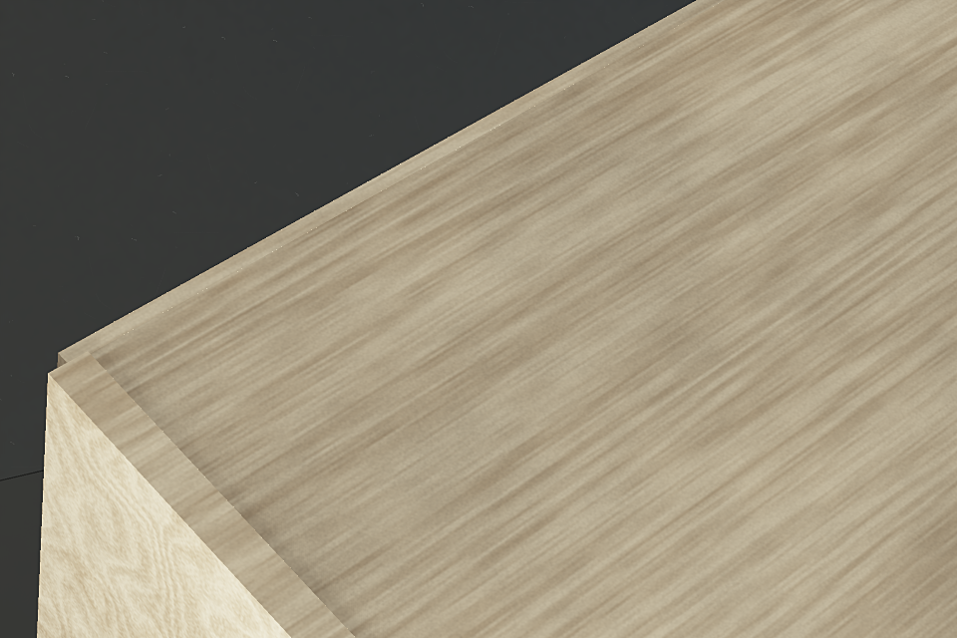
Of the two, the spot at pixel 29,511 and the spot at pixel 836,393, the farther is the spot at pixel 29,511.
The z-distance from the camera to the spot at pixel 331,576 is 491 millimeters.
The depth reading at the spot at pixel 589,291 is 550 millimeters.
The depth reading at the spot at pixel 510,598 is 495 millimeters.
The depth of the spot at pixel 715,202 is 574 millimeters.
